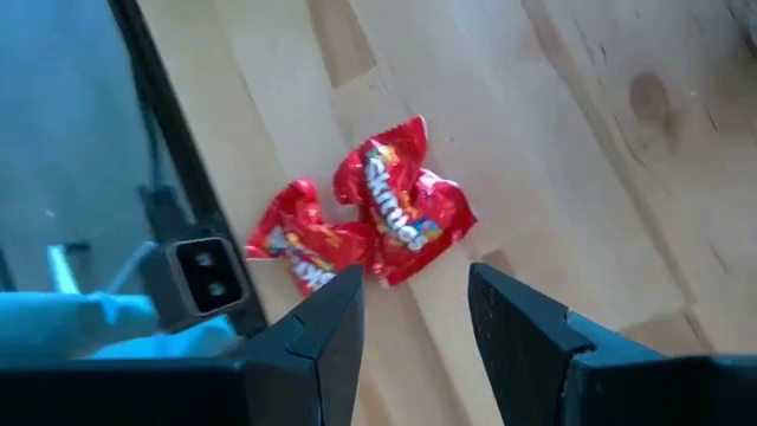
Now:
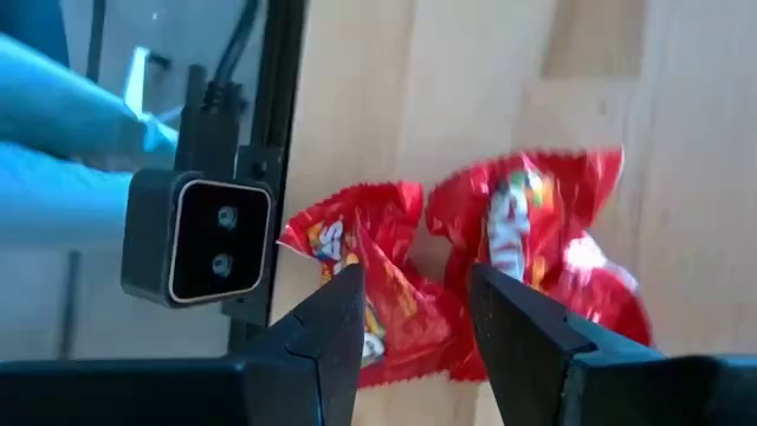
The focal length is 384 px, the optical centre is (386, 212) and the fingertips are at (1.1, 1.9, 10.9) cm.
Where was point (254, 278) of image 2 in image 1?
[241, 292]
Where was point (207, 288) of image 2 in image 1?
[215, 304]
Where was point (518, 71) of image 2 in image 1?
[322, 91]
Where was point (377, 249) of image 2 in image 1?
[304, 224]
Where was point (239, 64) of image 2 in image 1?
[165, 176]
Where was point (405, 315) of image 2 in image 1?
[336, 247]
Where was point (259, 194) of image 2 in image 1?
[217, 241]
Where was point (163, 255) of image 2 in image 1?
[180, 293]
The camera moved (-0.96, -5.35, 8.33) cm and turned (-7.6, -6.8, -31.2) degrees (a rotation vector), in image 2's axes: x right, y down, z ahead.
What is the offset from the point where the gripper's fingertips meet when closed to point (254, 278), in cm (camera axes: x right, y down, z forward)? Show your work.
Match in image 1: (241, 292)
Lens distortion: small
With the camera's turn undone = (241, 292) rotated by (7.6, 6.8, 31.2) degrees = (284, 170)
Disparity in y = 170 - 278 = -108 px
Pixels from centre = 170 - 212 = -42 px
Depth = (focal length * move down - pixels from centre * move ahead) / disparity = (384 * (-5.35) - (-42) * 8.33) / (-108) = (-2054.4 - (-349.86)) / (-108) = -1704.54 / (-108) = 15.8 cm
Right of the camera = (x - centre x) * depth / focal length = (254 - 386) * 15.8 / 384 = -5.4 cm
Down from the camera = (y - centre y) * depth / focal length = (278 - 212) * 15.8 / 384 = 2.7 cm
Offset = (right, down, depth) - fingertips = (-5.4, 2.7, 15.8) - (1.1, 1.9, 10.9) = (-6.5, 0.8, 4.9) cm
Between the fingers? no
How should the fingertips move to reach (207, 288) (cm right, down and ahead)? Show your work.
Match in image 1: (215, 304)
Lens distortion: small
With the camera's turn undone = (215, 304) rotated by (7.6, 6.8, 31.2) degrees = (258, 167)
Disparity in y = 167 - 288 = -121 px
Pixels from centre = 167 - 212 = -45 px
Depth = (focal length * move down - pixels from centre * move ahead) / disparity = (384 * (-5.35) - (-45) * 8.33) / (-121) = (-2054.4 - (-374.85)) / (-121) = -1679.55 / (-121) = 13.9 cm
Right of the camera = (x - centre x) * depth / focal length = (207 - 386) * 13.9 / 384 = -6.5 cm
Down from the camera = (y - centre y) * depth / focal length = (288 - 212) * 13.9 / 384 = 2.8 cm
Offset = (right, down, depth) - fingertips = (-6.5, 2.8, 13.9) - (1.1, 1.9, 10.9) = (-7.6, 0.9, 3.0) cm
Between the fingers? no
